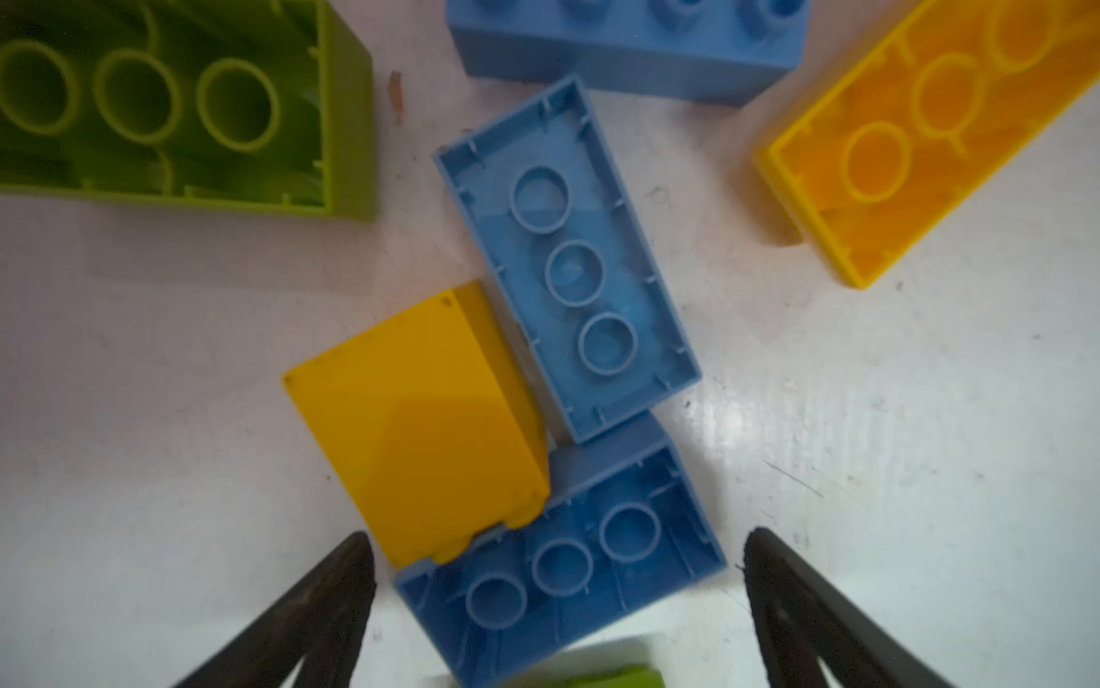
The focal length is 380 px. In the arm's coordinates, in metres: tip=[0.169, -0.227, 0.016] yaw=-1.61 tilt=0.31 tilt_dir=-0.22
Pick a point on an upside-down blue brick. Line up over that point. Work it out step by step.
Upside-down blue brick: pixel (594, 572)
Going straight down, the gripper lands at: (550, 560)
Error right in the image ≈ 0.010 m
Error up in the image ≈ 0.000 m
Image right, in the arm's axes = (cos(yaw), sin(yaw)) = (cos(-1.61), sin(-1.61)) = (-0.039, -0.999)
Image up, in the arm's axes = (-sin(yaw), cos(yaw)) = (0.999, -0.039)
Move = error right × image right + error up × image up = 0.010 × (-0.039, -0.999) + 0.000 × (0.999, -0.039) = (0.000, -0.010) m
New position = tip + move = (0.169, -0.227) + (0.000, -0.010) = (0.169, -0.237) m
Distance to move = √(0.000² + (-0.010)²) = 0.010 m
Lined up already (within 0.02 m)? 0.010 < 0.02, so yes
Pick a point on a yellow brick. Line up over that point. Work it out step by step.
Yellow brick: pixel (417, 417)
Going straight down, the gripper lands at: (550, 560)
Error right in the image ≈ -0.024 m
Error up in the image ≈ 0.042 m
Image right, in the arm's axes = (cos(yaw), sin(yaw)) = (cos(-1.61), sin(-1.61)) = (-0.039, -0.999)
Image up, in the arm's axes = (-sin(yaw), cos(yaw)) = (0.999, -0.039)
Move = error right × image right + error up × image up = -0.024 × (-0.039, -0.999) + 0.042 × (0.999, -0.039) = (0.043, 0.022) m
New position = tip + move = (0.169, -0.227) + (0.043, 0.022) = (0.212, -0.205) m
Distance to move = √(0.043² + 0.022²) = 0.048 m
Lined up already (within 0.02 m)? 0.048 ≥ 0.02, so no
